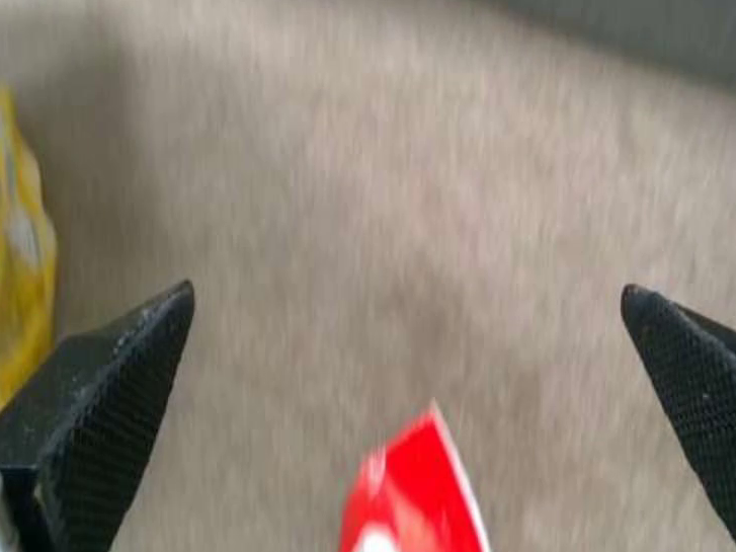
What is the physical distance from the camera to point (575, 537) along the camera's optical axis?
249 millimetres

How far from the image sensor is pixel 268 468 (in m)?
0.27

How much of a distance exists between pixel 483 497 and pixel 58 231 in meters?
0.29

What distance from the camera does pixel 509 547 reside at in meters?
0.25

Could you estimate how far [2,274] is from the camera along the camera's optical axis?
0.27 meters

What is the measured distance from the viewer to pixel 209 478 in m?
0.26

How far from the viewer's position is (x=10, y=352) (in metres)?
0.26

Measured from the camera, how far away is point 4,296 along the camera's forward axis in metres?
0.27

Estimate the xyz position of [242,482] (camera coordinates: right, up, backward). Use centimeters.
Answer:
(-6.7, -8.3, -26.4)

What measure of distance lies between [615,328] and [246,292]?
22.0cm

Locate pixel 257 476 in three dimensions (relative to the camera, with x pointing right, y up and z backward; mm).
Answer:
(-59, -81, -265)

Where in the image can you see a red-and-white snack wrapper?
[418, 529]

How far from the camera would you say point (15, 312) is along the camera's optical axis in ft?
0.88

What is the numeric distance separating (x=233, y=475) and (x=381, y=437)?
0.08m

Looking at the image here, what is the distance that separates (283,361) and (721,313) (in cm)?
25.9
